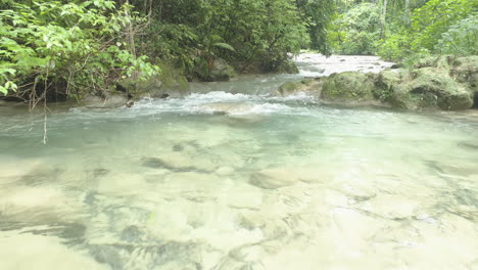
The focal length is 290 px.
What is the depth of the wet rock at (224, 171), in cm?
327.9
